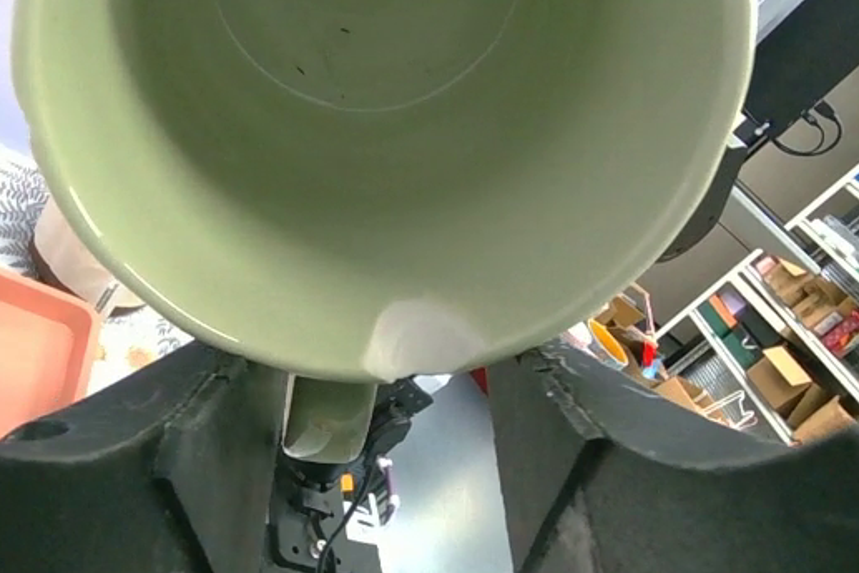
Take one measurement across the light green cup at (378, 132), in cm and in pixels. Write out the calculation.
Actual size ≈ 7.9 cm
Edges: (32, 132), (726, 132)
Apparent size = 726 − 32 = 694 px
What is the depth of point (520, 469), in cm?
10.3
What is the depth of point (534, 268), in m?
0.102
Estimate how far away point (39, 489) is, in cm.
4.6
